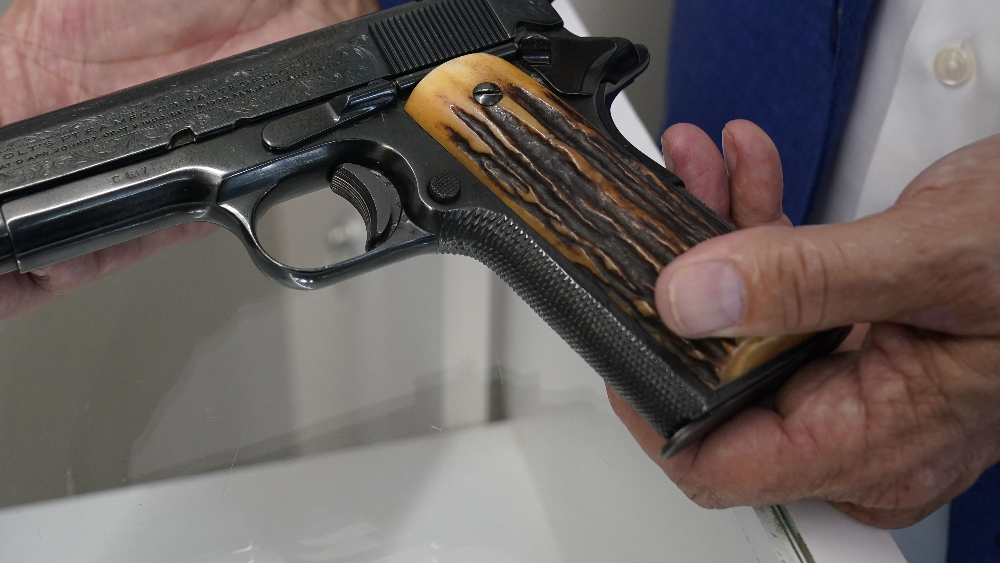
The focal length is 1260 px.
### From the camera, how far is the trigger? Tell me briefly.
Estimated at 31.4 cm.

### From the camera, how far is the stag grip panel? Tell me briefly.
Estimated at 27.7 cm.

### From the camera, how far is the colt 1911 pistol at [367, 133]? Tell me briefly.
Estimated at 31.3 cm.

